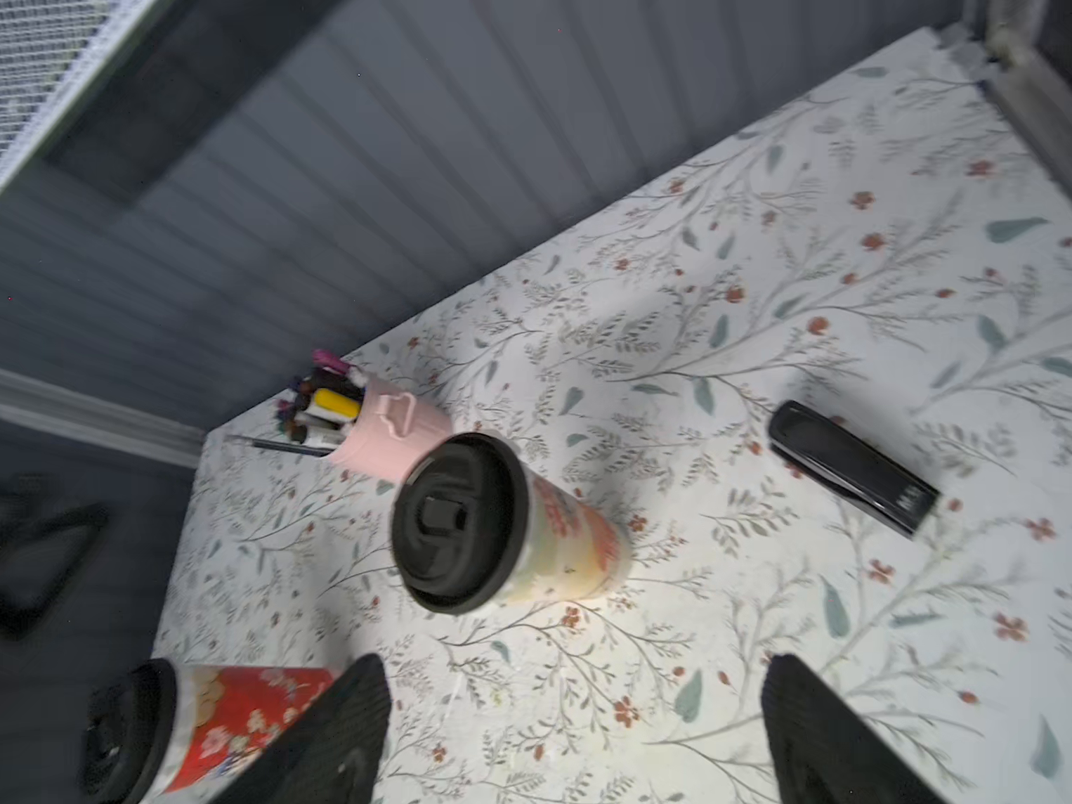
[INFO] the black lid @ (x=460, y=511) measured width: 7.5 centimetres
[INFO] the black lid @ (x=460, y=511) depth (from camera): 23.7 centimetres
[INFO] camera-to-pink pen holder distance: 46.8 centimetres
